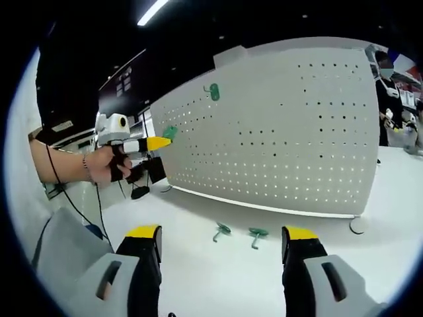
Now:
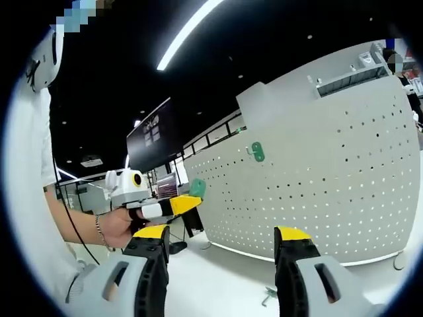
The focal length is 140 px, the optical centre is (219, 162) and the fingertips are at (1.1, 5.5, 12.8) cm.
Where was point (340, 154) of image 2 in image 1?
[300, 98]
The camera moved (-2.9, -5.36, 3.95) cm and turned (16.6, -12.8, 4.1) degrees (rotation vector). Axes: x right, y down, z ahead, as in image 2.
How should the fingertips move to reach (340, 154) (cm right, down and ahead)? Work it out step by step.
Same point in image 1: (300, 98)
Lens distortion: too large to triangulate
Estimated depth ~ 17.7 cm
Right of the camera ~ 21.0 cm
Down from the camera ~ -1.3 cm
Offset = (right, down, depth) - fingertips = (21.0, -1.3, 17.7) - (1.1, 5.5, 12.8) = (19.9, -6.8, 4.9) cm
Is that point where the fingertips would close? no
